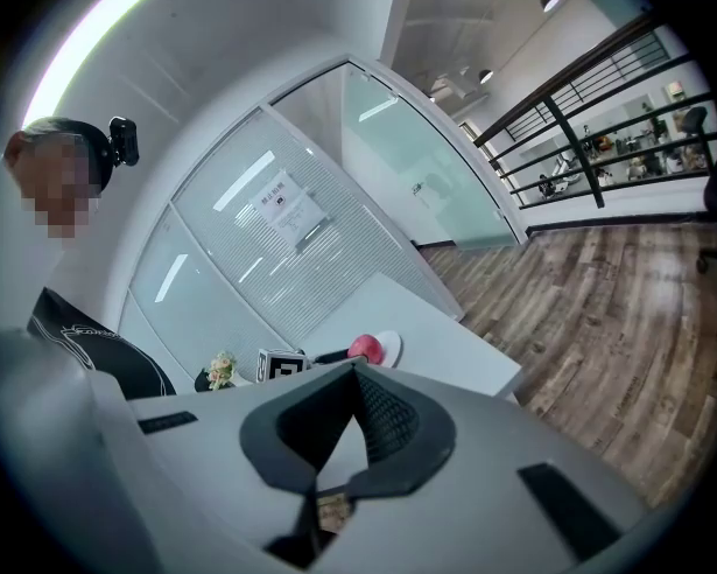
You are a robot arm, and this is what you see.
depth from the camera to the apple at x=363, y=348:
14 inches.
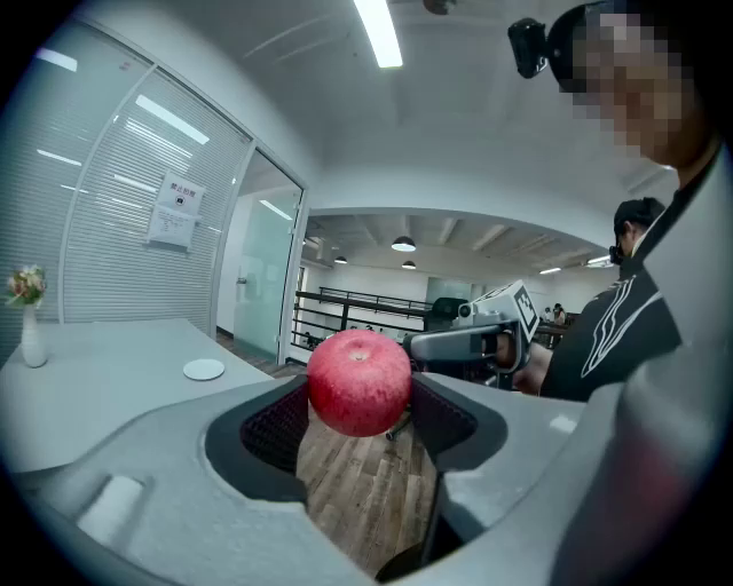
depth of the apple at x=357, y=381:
3 inches.
